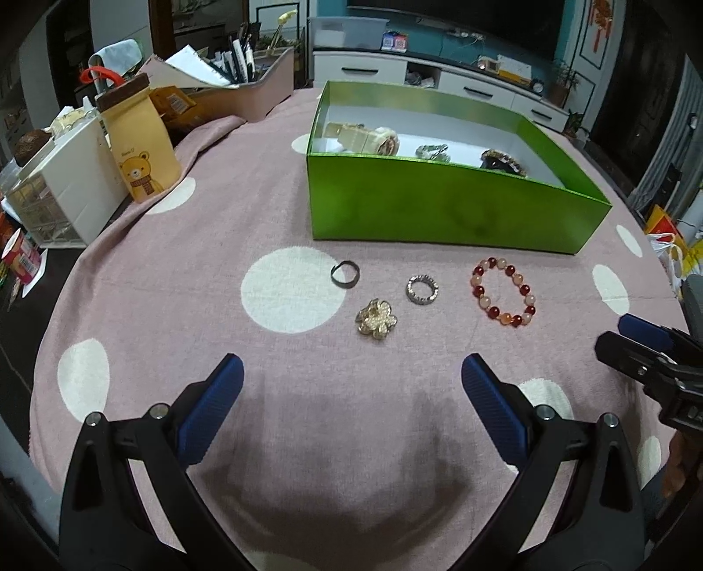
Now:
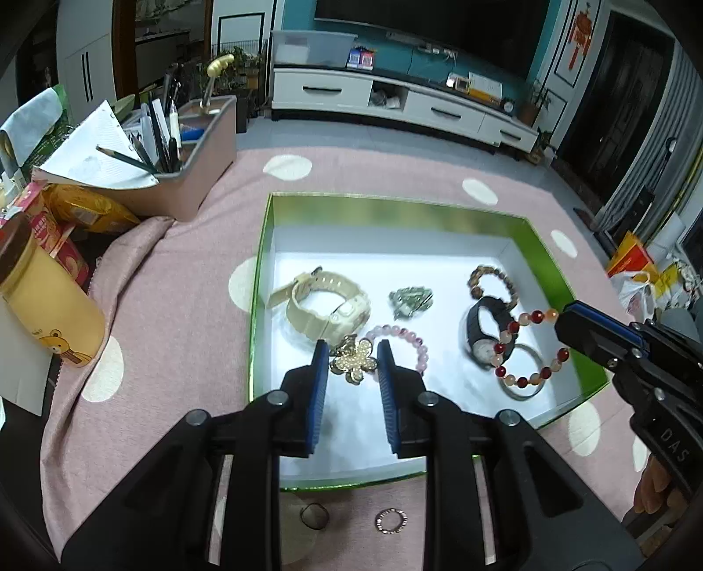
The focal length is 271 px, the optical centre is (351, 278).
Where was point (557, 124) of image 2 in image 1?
[588, 107]
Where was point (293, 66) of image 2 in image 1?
[331, 49]
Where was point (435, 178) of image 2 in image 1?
hidden
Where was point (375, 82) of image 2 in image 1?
[409, 63]
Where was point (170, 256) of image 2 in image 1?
[244, 135]
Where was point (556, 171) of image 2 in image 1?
[589, 153]
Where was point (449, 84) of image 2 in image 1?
[480, 65]
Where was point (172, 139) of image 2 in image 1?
[249, 64]
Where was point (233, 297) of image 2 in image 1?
[295, 148]
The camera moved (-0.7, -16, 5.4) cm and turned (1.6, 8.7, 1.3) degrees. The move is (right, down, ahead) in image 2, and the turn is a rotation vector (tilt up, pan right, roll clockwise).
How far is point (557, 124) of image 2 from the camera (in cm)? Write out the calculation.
Match in image 1: (588, 107)
Lens distortion: too large to triangulate
Estimated depth ≈ 171.4 cm
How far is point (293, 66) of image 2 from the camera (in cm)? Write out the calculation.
Match in image 1: (331, 49)
Lens distortion: too large to triangulate
Estimated depth ≈ 119.7 cm
